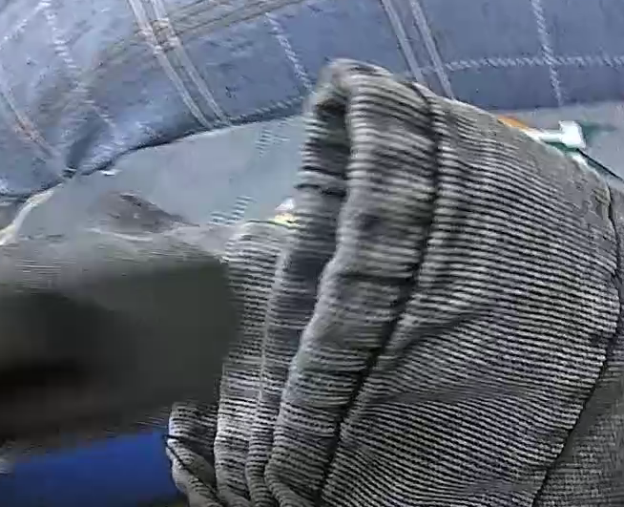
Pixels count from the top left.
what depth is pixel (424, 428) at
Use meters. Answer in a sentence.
The distance between the lens and pixel (424, 428) is 0.109 m.
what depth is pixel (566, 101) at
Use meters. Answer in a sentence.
The distance between the lens and pixel (566, 101) is 0.315 m.
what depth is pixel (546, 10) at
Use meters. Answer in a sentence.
The distance between the lens and pixel (546, 10) is 0.296 m.
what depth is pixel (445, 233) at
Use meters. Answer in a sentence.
The distance between the lens and pixel (445, 233) is 0.105 m.
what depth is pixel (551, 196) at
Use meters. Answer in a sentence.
The distance between the lens and pixel (551, 196) is 0.113 m.
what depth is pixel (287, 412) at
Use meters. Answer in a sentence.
The distance between the lens and pixel (287, 412) is 0.108 m.
